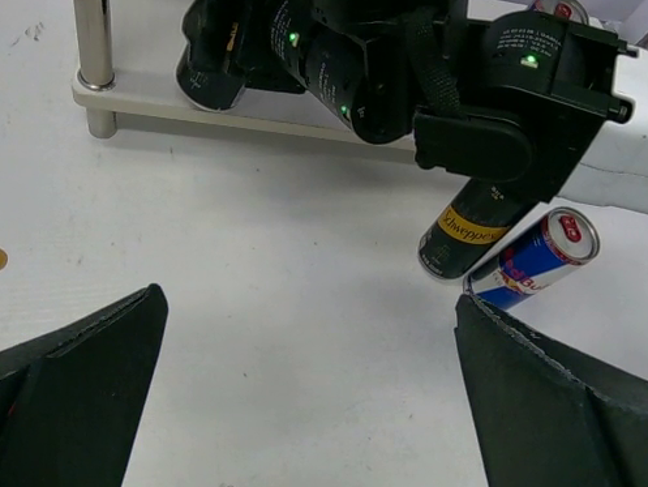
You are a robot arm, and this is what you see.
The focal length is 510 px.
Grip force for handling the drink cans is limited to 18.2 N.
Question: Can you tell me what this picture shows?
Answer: A black robot arm reaches in over a white surface next to a dark Schweppes can and a blue and silver Red Bull can, with a pale shelf behind and the camera's own dark gripper fingers in the foreground.

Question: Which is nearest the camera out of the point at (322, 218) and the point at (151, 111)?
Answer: point at (151, 111)

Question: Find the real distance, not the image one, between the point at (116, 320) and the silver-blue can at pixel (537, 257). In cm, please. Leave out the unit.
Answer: 38.0

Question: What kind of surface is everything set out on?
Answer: It is a plain white surface with some small marks and specks on it.

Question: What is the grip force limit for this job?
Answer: 18.2 N

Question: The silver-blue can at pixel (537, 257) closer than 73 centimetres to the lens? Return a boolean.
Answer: true

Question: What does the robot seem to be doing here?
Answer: It seems to be handling drink cans, perhaps moving them to or from the shelf.

